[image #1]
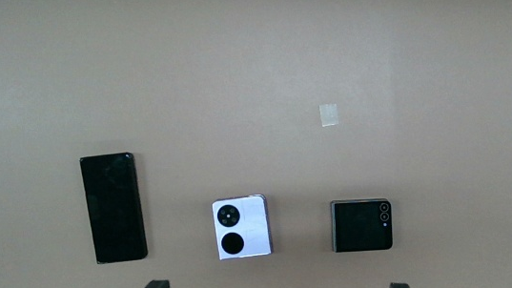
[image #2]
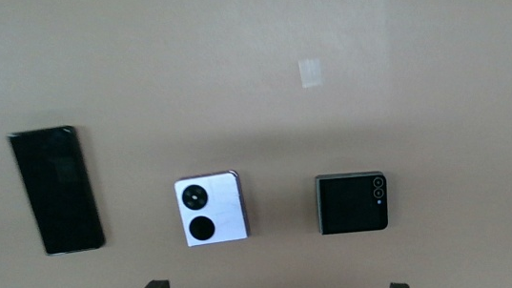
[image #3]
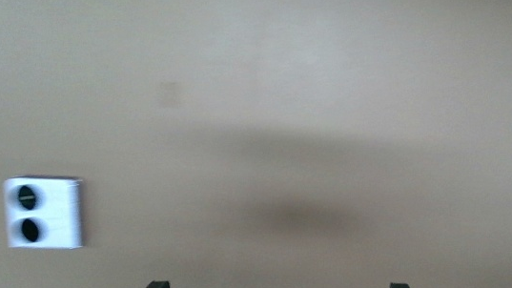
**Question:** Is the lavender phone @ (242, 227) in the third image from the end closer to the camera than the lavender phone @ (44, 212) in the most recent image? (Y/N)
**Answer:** N

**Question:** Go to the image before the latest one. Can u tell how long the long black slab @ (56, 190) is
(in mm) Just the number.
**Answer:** 154

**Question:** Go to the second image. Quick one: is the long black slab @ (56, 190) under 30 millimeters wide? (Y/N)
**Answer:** N

